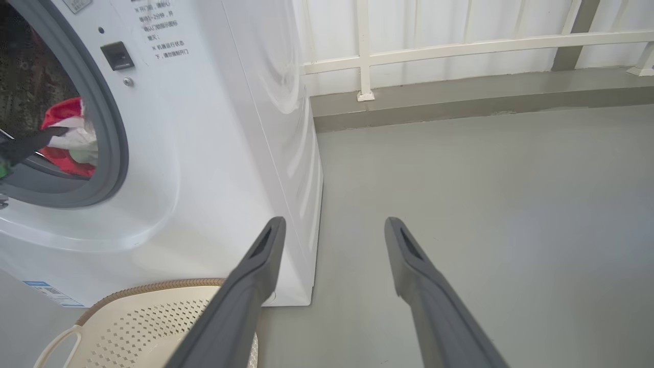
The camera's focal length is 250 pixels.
How far into the scene is the spot at column 416, row 96, counting from the camera (mm)? 958
Length of the straight line joining the spot at column 185, row 260 and the spot at column 303, row 344 (mm)? 232
what depth is the spot at column 351, row 340 at
In mm, please. 404
For my depth test, please say which of the spot at column 390, row 87 and the spot at column 303, row 344 is the farther object. spot at column 390, row 87
At what distance from the camera does the spot at column 556, row 327 appear (mm)? 365
